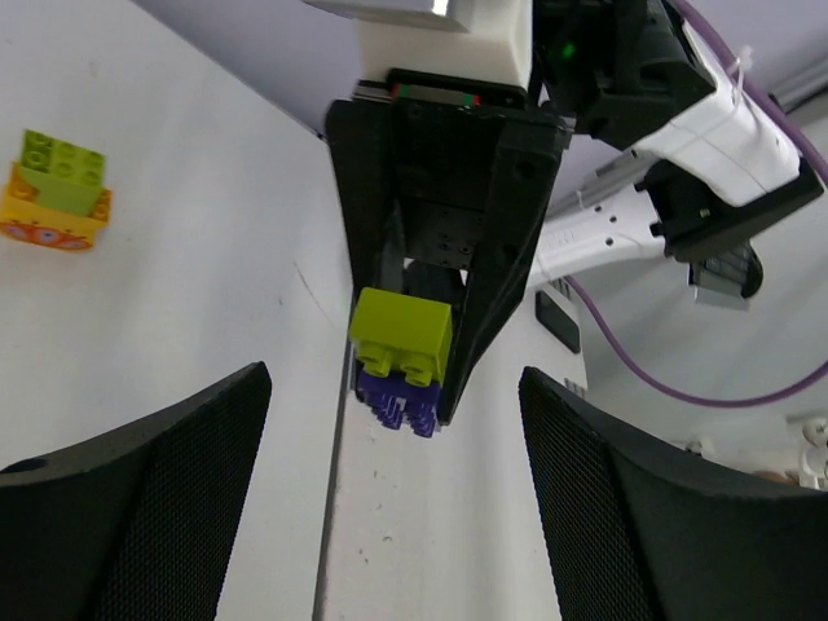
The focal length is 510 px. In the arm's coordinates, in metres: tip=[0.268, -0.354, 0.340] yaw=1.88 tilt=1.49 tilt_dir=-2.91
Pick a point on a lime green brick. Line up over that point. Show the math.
Lime green brick: pixel (403, 333)
Spot straight below the gripper: (82, 519)
Gap right in the image ≈ 0.010 m
Gap up in the image ≈ 0.021 m
Image right, in the arm's axes = (cos(yaw), sin(yaw)) = (cos(1.88), sin(1.88)) = (-0.304, 0.953)
Image up, in the arm's axes = (-sin(yaw), cos(yaw)) = (-0.953, -0.304)
Move = gap right · image right + gap up · image up = 0.010 · (-0.304, 0.953) + 0.021 · (-0.953, -0.304) = (-0.023, 0.003) m
Goal = tip + move = (0.268, -0.354) + (-0.023, 0.003) = (0.245, -0.351) m
Distance to move = √((-0.023)² + 0.003²) = 0.023 m
Lined up to begin with (within 0.02 m)? 0.023 ≥ 0.02, so no
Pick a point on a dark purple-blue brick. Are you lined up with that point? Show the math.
Dark purple-blue brick: pixel (397, 400)
Spot straight below the gripper: (82, 519)
Gap right in the image ≈ 0.036 m
Gap up in the image ≈ 0.015 m
Image right, in the arm's axes = (cos(yaw), sin(yaw)) = (cos(1.88), sin(1.88)) = (-0.304, 0.953)
Image up, in the arm's axes = (-sin(yaw), cos(yaw)) = (-0.953, -0.304)
Move = gap right · image right + gap up · image up = 0.036 · (-0.304, 0.953) + 0.015 · (-0.953, -0.304) = (-0.025, 0.030) m
Goal = tip + move = (0.268, -0.354) + (-0.025, 0.030) = (0.243, -0.324) m
Distance to move = √((-0.025)² + 0.030²) = 0.039 m
Lined up (within 0.02 m)? 0.039 ≥ 0.02, so no
